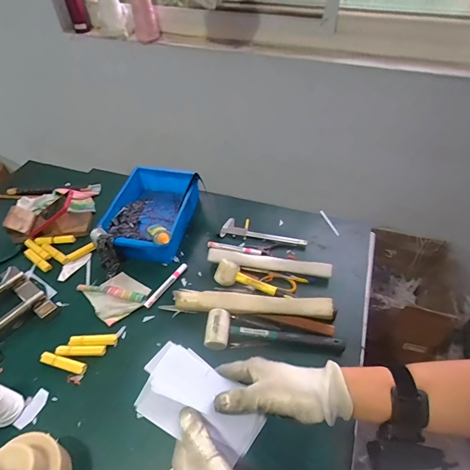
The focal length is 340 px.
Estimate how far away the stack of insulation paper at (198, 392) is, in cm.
37.2
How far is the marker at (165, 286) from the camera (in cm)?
81.4
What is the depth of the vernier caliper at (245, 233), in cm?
91.1
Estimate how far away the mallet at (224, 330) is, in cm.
70.3
